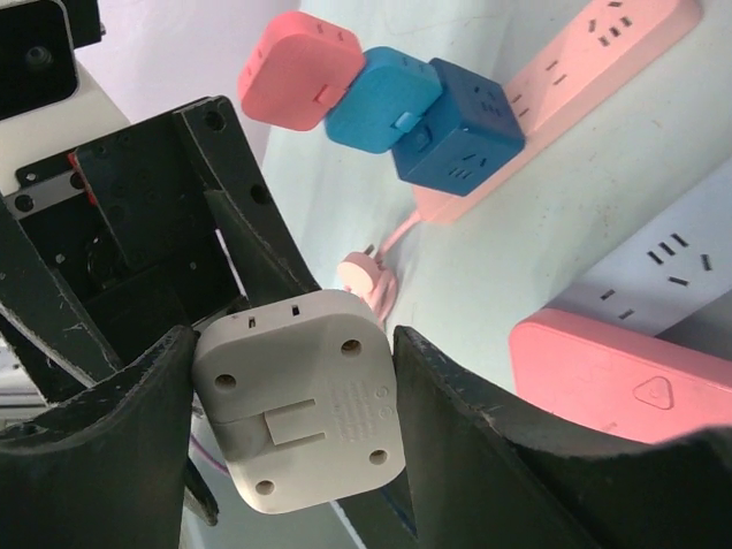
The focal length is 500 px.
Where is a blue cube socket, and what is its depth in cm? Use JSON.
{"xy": [466, 138], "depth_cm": 29.6}
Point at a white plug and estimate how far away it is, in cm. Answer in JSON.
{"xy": [294, 365], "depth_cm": 13.5}
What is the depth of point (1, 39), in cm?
15.3
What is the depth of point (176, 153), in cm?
19.2
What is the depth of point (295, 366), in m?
0.135
